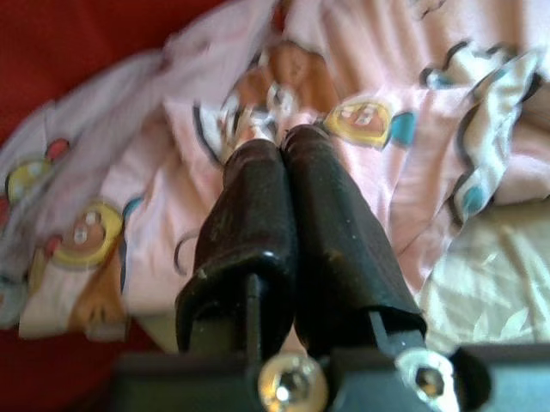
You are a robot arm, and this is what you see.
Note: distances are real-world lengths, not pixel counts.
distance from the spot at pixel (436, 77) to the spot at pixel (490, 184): 18.6 cm.
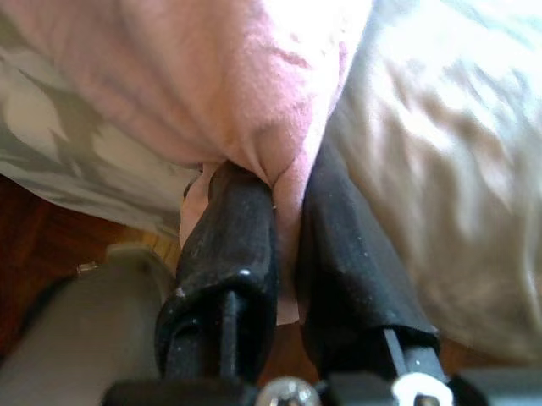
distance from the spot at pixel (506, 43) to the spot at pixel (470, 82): 3.4 cm.
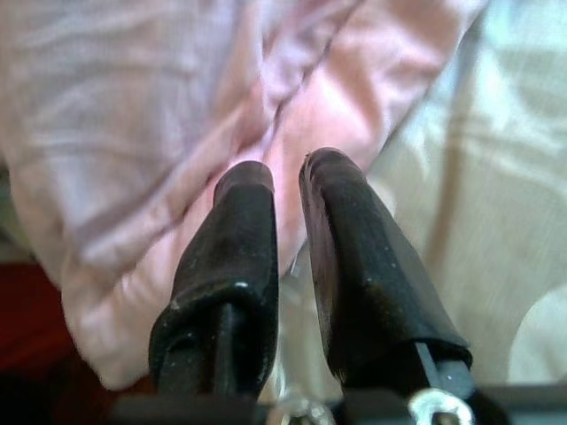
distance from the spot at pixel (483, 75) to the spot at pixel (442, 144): 3.3 cm.
